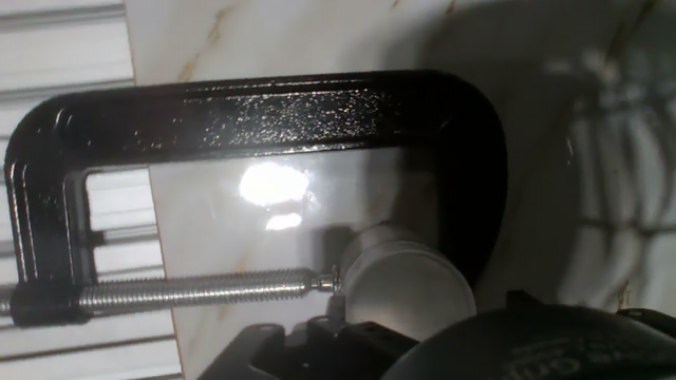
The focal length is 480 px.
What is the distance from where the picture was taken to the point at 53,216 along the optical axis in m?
0.284

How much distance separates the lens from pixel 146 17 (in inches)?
11.47

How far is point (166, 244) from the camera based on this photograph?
301 mm

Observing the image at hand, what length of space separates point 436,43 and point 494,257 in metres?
0.140

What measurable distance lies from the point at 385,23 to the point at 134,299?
22.5 cm

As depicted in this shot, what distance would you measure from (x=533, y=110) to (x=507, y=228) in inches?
3.01

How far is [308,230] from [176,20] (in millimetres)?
152

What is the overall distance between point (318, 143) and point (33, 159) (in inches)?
6.52

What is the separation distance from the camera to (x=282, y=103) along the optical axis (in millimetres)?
282

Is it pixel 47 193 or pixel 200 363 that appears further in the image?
pixel 200 363

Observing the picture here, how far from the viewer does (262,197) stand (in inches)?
11.82

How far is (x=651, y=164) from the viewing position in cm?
30.7

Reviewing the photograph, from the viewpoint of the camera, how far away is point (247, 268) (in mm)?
303

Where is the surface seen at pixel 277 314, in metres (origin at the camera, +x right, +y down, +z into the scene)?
(-0.043, 0.078, 0.305)

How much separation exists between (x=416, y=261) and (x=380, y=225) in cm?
7.7

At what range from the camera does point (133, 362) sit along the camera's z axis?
12.13 inches

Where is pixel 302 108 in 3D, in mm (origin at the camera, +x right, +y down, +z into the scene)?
(-25, -50, 282)

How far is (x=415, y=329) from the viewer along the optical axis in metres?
0.236

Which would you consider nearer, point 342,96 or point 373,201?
point 342,96

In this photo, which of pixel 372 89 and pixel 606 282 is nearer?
pixel 372 89

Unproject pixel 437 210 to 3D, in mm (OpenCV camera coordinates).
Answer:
(60, 12, 305)
